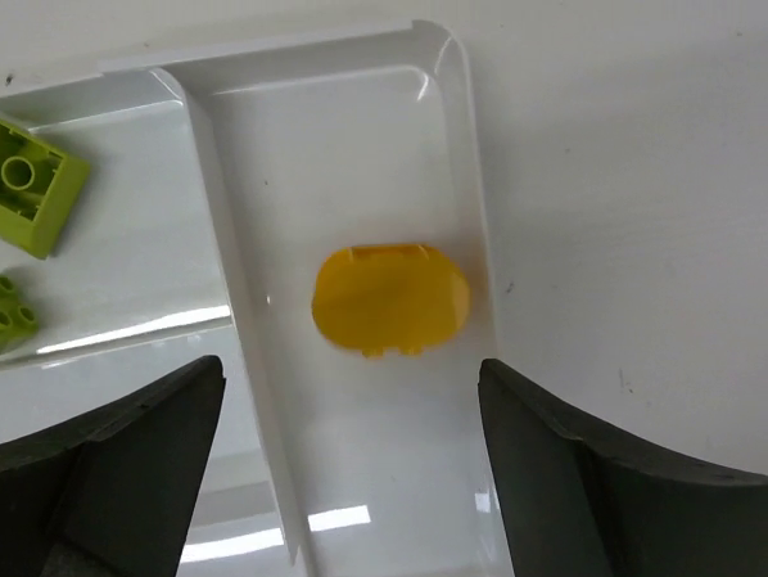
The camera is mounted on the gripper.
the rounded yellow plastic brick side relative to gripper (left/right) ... right
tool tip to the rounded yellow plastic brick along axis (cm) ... 5.0
